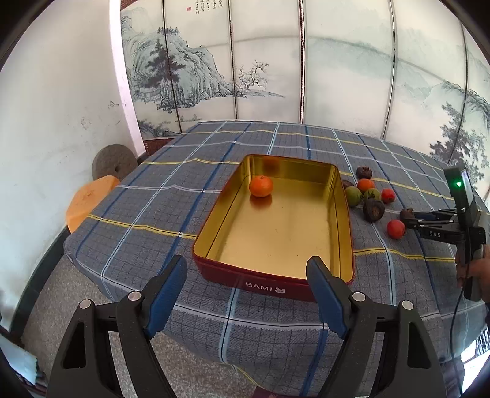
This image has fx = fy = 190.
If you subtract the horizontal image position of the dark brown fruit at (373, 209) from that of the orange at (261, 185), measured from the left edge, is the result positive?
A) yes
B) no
B) no
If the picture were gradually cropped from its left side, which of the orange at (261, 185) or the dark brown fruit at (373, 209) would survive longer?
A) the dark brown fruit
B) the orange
A) the dark brown fruit
